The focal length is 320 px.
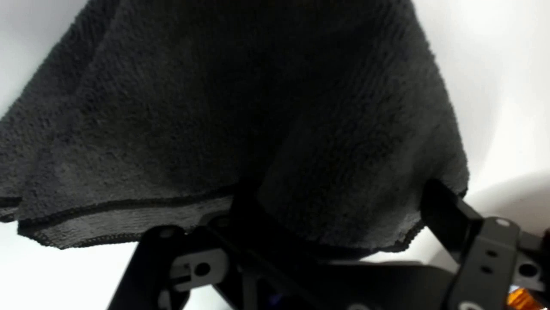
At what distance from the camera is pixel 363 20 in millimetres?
105

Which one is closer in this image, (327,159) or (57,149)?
(327,159)

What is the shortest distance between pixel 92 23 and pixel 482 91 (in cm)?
17.2

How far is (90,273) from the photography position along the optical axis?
7.54 inches

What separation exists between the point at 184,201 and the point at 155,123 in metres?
0.043

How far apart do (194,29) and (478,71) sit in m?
0.126

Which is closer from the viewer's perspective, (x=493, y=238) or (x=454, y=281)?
(x=454, y=281)

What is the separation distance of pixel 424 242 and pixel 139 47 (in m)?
0.188

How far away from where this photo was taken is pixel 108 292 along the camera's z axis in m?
0.201

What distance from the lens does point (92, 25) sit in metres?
0.123

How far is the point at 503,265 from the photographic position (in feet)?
0.284

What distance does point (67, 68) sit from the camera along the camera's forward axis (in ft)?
0.424

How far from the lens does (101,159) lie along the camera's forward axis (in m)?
0.140

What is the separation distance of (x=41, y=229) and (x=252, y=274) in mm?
122

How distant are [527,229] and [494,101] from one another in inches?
3.79

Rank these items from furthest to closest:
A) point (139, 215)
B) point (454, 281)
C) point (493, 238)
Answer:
point (139, 215) → point (493, 238) → point (454, 281)

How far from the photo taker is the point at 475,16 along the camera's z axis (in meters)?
0.131

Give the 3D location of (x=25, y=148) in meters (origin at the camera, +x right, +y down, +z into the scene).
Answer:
(-0.113, -0.003, 0.142)

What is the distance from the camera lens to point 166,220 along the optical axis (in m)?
0.163

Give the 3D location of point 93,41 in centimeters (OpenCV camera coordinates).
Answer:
(-7.3, -4.5, 12.5)

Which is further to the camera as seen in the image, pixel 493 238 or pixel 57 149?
pixel 57 149

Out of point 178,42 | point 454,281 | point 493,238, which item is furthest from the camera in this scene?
point 178,42

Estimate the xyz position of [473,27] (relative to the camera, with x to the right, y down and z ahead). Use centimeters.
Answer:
(8.3, -5.4, 13.4)
